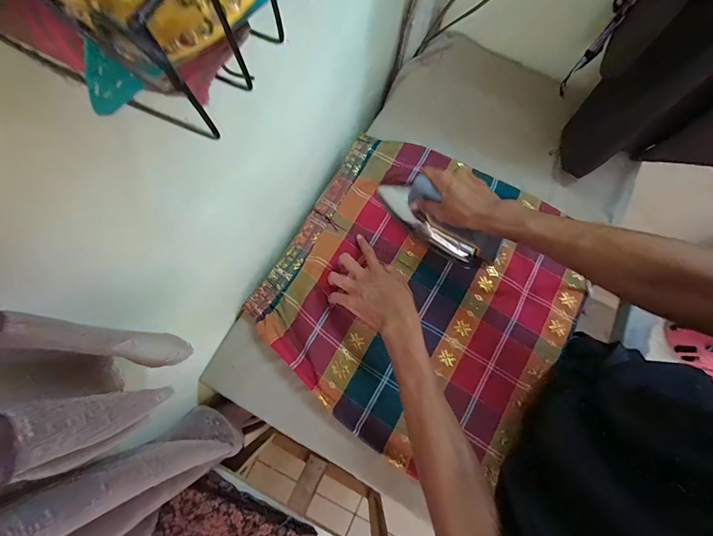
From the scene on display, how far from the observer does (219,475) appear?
0.57m

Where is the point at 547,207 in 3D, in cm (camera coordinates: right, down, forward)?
(32.8, -10.3, 59.3)

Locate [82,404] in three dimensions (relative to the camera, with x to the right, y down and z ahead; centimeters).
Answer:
(-17.3, 8.6, 21.7)

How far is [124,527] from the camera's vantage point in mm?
355

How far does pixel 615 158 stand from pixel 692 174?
1.169ft

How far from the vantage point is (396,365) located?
0.43 m

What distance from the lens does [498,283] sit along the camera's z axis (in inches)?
22.40

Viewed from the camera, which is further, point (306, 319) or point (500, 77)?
point (500, 77)

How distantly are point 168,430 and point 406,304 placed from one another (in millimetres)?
353

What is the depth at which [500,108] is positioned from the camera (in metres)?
0.65

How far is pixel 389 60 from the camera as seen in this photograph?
0.67 metres

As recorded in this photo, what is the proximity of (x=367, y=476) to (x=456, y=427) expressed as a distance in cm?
20.1

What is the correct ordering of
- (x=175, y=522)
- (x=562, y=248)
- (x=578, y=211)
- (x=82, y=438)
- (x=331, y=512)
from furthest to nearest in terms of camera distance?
1. (x=331, y=512)
2. (x=578, y=211)
3. (x=175, y=522)
4. (x=562, y=248)
5. (x=82, y=438)

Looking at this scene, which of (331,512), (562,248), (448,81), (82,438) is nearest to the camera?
(82,438)

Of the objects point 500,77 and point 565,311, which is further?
point 500,77

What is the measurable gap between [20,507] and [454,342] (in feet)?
1.61

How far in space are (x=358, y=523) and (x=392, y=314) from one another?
1.08m

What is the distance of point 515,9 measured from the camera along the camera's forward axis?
584 millimetres

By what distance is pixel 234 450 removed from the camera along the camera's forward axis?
0.53 m

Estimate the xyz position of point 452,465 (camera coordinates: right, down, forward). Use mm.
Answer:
(99, 205, 358)

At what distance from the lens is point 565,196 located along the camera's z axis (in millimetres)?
606

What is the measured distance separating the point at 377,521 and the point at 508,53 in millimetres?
1050

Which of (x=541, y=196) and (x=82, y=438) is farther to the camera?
(x=541, y=196)
